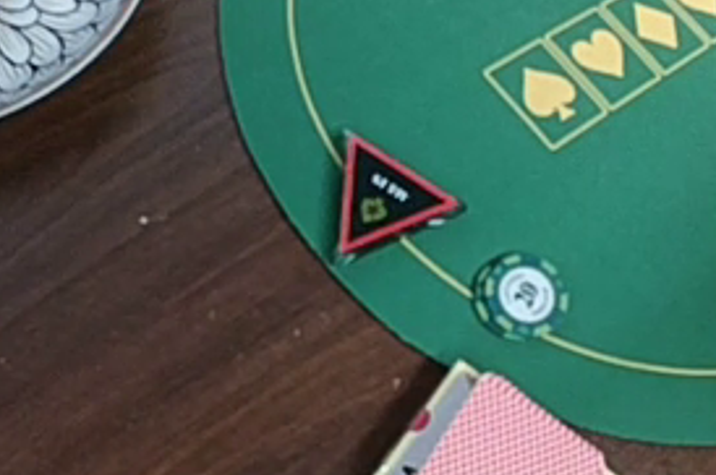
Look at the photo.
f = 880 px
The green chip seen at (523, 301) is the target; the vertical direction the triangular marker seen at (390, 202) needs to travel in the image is down.
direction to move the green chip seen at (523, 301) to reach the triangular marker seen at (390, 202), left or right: left
